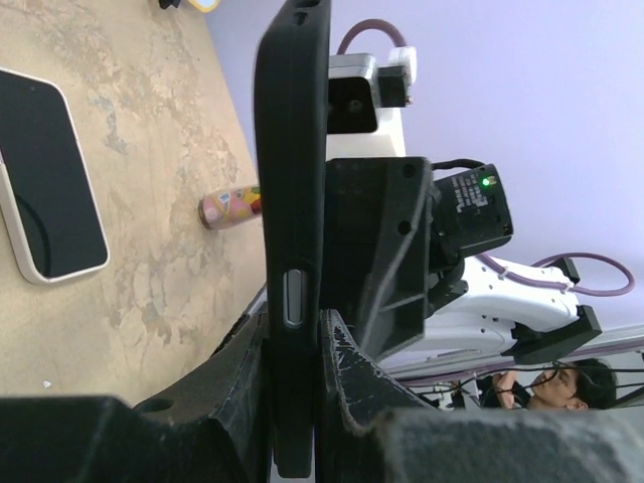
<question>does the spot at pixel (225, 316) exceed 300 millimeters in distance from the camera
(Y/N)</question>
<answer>Y</answer>
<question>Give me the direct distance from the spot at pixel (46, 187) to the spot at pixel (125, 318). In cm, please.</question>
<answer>roughly 12.5 centimeters</answer>
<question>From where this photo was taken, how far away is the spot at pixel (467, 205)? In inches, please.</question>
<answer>roughly 12.1 inches</answer>
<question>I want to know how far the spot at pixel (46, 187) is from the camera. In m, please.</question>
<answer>roughly 0.306 meters</answer>
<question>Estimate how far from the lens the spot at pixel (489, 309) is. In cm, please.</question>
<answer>roughly 44.0 centimeters</answer>
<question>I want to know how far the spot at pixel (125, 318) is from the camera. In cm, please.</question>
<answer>roughly 36.8 centimeters</answer>
